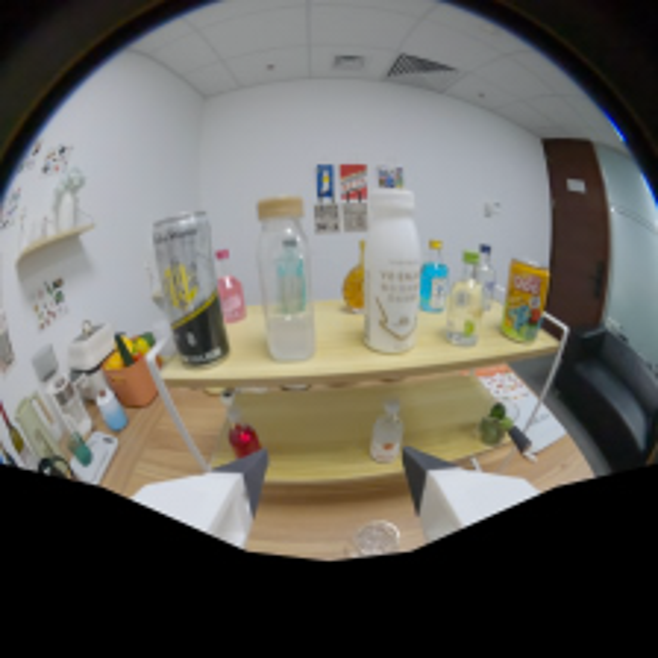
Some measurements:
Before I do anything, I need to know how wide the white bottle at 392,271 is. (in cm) 4.6 cm
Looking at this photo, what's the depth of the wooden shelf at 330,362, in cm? Maybe 23.2 cm.
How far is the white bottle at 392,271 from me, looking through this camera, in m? Somewhere near 0.207 m.
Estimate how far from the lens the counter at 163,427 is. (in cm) About 55.5 cm from the camera.
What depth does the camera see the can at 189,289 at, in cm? The camera is 19.4 cm from the can at 189,289.
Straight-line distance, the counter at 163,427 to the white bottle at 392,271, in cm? approx 68.9 cm
